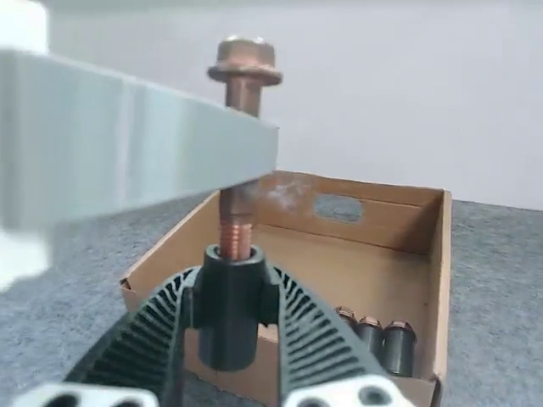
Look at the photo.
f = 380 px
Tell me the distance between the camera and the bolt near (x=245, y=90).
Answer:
About 9.9 cm
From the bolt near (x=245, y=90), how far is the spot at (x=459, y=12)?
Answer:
About 34.6 cm
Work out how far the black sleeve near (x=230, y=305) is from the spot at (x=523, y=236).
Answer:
About 36.5 cm
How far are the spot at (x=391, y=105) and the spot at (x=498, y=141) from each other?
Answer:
About 11.3 cm
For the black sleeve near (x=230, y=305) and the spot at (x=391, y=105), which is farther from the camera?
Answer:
The spot at (x=391, y=105)
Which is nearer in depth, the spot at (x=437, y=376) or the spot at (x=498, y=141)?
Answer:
The spot at (x=437, y=376)
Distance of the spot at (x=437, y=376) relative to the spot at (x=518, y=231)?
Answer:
About 27.6 cm
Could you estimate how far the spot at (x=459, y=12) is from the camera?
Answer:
About 35.7 cm
